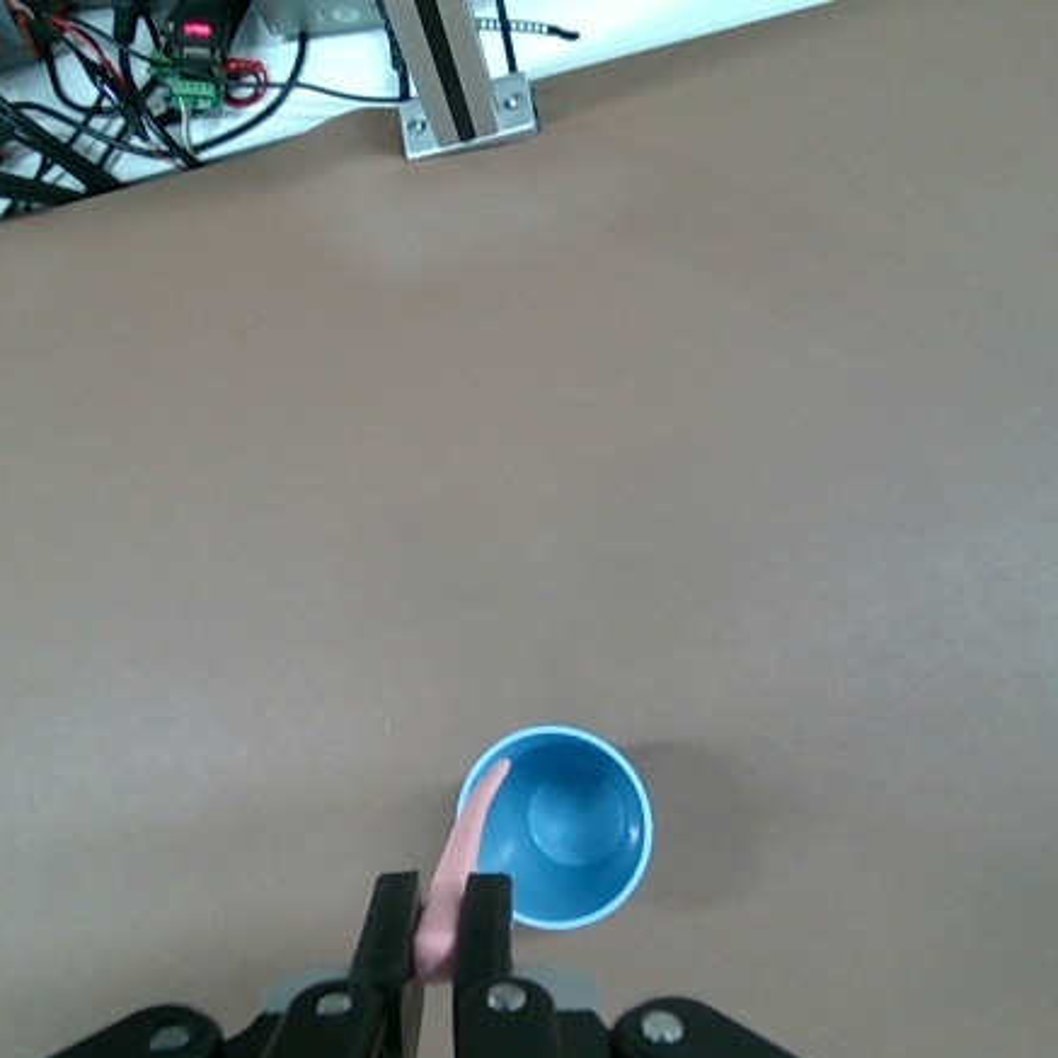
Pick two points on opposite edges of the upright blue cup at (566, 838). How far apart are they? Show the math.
Real size ~ 7.9 cm
Opposite edges: (523, 732), (599, 918)
Size in pixels = sqrt((599 - 523)**2 + (918 - 732)**2) = 201 px
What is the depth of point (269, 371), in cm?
55.3
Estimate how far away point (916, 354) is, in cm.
49.3
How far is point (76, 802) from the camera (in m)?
0.520
